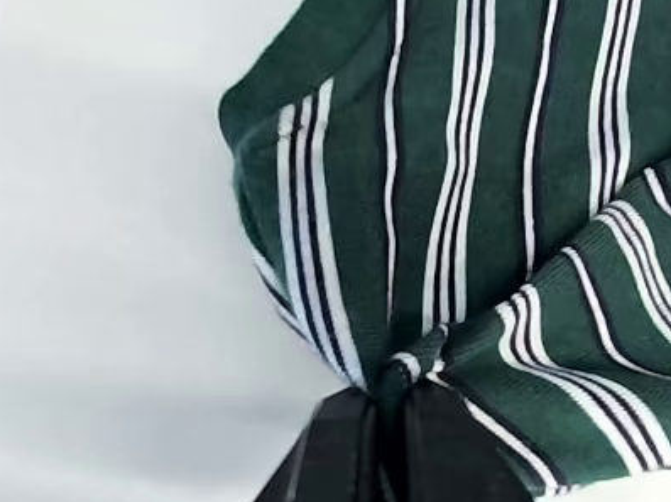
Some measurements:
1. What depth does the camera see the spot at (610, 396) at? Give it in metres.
0.106 m
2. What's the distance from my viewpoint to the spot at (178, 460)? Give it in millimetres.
121 mm
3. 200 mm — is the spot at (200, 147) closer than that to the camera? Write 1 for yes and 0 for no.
1
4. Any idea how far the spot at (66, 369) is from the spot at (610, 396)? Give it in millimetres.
126 mm
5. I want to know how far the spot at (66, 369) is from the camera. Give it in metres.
0.128 m
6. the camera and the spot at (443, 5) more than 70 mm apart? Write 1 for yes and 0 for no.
1
